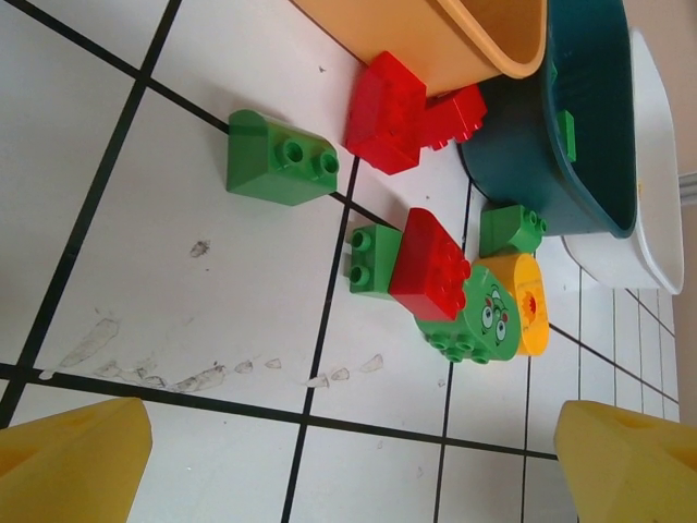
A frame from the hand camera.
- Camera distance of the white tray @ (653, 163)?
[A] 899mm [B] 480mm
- [B]
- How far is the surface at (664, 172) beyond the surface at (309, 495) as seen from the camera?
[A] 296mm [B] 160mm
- [A]
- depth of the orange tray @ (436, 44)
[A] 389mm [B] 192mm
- [B]
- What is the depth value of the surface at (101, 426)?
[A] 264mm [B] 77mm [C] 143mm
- [B]
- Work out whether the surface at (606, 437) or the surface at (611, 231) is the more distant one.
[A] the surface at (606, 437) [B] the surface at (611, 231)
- [B]
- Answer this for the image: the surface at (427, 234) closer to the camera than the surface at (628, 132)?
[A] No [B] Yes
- [B]
